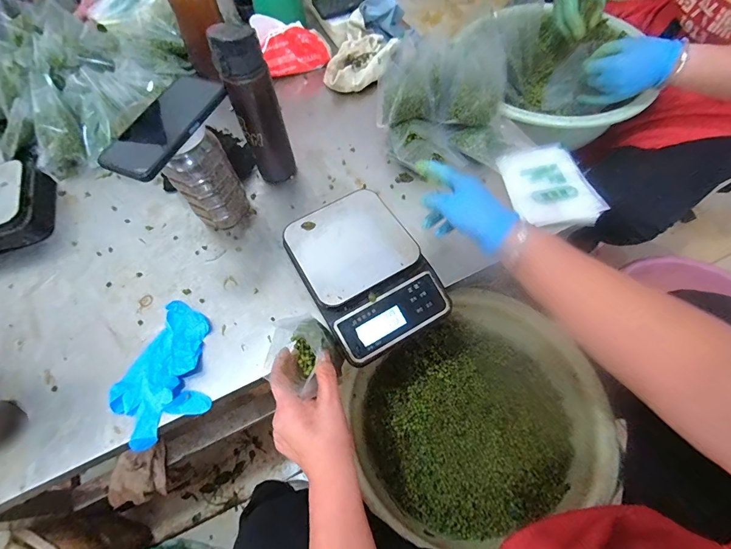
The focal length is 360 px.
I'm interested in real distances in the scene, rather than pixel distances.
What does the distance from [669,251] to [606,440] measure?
82.2 centimetres

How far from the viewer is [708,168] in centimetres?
64.6

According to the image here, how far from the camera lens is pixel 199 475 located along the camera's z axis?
2.507 feet

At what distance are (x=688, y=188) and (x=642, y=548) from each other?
23.13 inches

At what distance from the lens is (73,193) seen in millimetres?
633

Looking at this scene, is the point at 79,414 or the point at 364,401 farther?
the point at 364,401

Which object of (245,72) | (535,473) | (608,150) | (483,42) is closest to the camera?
(245,72)

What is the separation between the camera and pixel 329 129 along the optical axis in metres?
0.671

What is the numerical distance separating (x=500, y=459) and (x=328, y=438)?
30.3cm

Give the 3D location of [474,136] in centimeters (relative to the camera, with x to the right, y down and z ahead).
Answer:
(17.6, -22.3, 58.2)

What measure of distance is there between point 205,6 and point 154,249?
0.430m

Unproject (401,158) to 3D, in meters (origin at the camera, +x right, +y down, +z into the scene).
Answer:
(0.059, -0.188, 0.581)

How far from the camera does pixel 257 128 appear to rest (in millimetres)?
517

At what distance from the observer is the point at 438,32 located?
1574mm

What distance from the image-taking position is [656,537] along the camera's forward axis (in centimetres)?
37.1

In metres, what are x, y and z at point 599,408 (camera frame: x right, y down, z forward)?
(0.334, 0.191, 0.511)

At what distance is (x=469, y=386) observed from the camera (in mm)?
581

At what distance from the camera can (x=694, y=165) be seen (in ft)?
2.081

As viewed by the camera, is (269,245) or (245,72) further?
(269,245)

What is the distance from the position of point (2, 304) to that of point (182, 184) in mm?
333

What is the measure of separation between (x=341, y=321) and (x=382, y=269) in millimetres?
82

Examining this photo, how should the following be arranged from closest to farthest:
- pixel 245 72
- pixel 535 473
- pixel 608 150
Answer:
pixel 245 72
pixel 535 473
pixel 608 150

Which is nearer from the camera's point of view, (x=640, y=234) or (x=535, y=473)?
(x=535, y=473)
